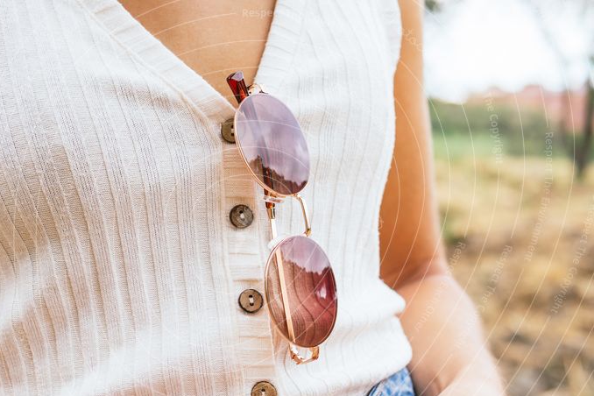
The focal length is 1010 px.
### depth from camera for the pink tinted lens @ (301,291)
46.5 centimeters

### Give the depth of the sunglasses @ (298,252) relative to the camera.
46.7 centimeters

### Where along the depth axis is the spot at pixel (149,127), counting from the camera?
46.2 centimeters

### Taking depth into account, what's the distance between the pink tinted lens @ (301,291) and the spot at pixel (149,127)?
10.3 centimeters

